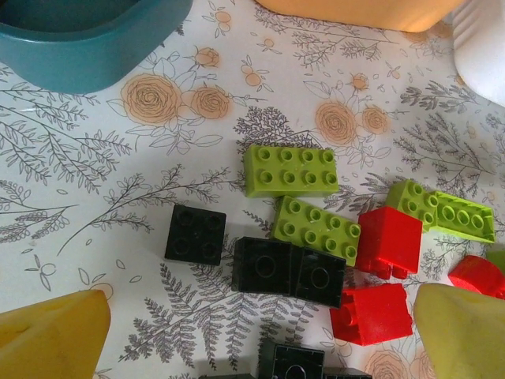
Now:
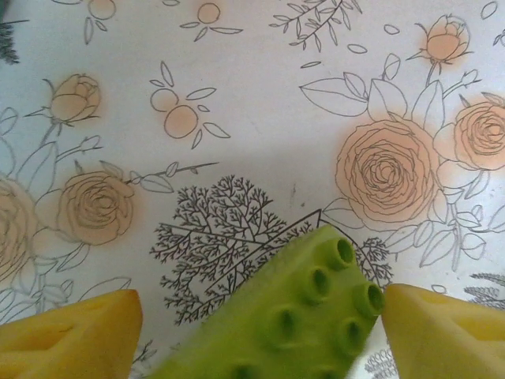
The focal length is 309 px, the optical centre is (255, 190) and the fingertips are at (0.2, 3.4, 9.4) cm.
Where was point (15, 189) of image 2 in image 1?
[173, 85]
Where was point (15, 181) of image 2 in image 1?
[173, 82]
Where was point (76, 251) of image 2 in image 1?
[198, 119]
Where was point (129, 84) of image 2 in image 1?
[232, 58]
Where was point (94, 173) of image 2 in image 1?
[211, 88]
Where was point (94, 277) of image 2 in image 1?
[205, 132]
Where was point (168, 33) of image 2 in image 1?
[251, 45]
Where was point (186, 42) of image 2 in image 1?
[258, 50]
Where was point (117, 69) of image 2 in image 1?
[227, 51]
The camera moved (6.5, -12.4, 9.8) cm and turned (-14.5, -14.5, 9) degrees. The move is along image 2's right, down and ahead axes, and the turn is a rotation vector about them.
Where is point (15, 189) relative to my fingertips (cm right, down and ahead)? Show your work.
Same point in image 1: (173, 85)
Lens distortion: small
Without the rotation = (173, 85) rotated by (14.5, 14.5, -9) degrees = (225, 4)
Parallax in x = 225 - 15 = 210 px
Pixels from centre = 225 - 255 = -30 px
Depth = (focal length · move right - pixels from centre · move ahead) / parallax = (309 · 6.5 - (-30) · 9.8) / 210 = (2008.5 - (-294)) / 210 = 2302.5 / 210 = 11.0 cm
Right of the camera ≈ -8.7 cm
Down from the camera ≈ 0.0 cm
From the fingertips = (right, down, depth) - fingertips = (-8.7, 0.0, 11.0) - (0.2, 3.4, 9.4) = (-8.9, -3.4, 1.6) cm
Would the fingertips close on that exact spot? no
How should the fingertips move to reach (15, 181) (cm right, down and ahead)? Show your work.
Same point in image 1: (173, 82)
Lens distortion: small
Without the rotation = (173, 82) rotated by (14.5, 14.5, -9) degrees = (225, 1)
Parallax in x = 225 - 15 = 210 px
Pixels from centre = 225 - 255 = -30 px
Depth = (focal length · move right - pixels from centre · move ahead) / parallax = (309 · 6.5 - (-30) · 9.8) / 210 = (2008.5 - (-294)) / 210 = 2302.5 / 210 = 11.0 cm
Right of the camera ≈ -8.7 cm
Down from the camera ≈ -0.3 cm
From the fingertips = (right, down, depth) - fingertips = (-8.7, -0.3, 11.0) - (0.2, 3.4, 9.4) = (-8.9, -3.7, 1.6) cm
Would the fingertips close on that exact spot? no
